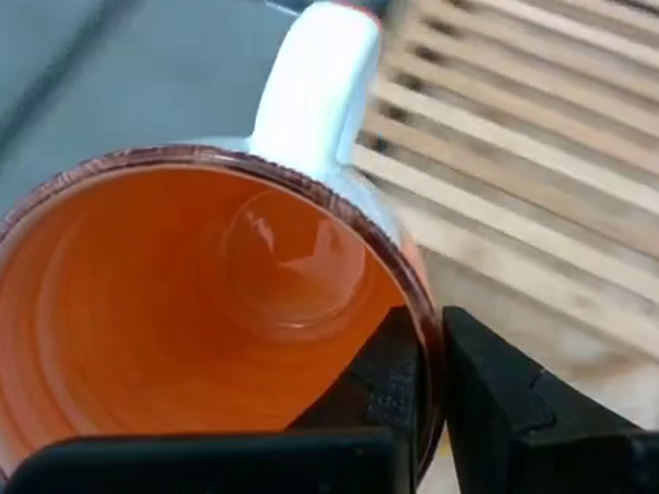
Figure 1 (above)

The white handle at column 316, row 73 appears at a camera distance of 4.0 inches.
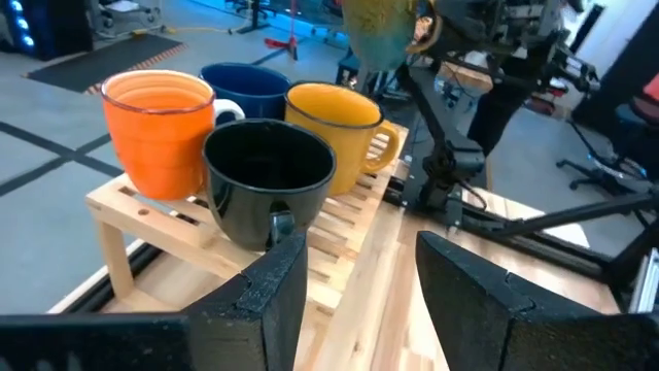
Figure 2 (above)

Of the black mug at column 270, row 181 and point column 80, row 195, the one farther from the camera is point column 80, row 195.
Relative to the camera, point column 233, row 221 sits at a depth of 10.5 inches.
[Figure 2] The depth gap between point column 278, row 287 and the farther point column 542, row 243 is 24.7 inches.
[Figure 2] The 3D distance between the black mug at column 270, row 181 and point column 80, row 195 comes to 72.5 inches.
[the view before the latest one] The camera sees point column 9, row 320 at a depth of 4.5 inches.
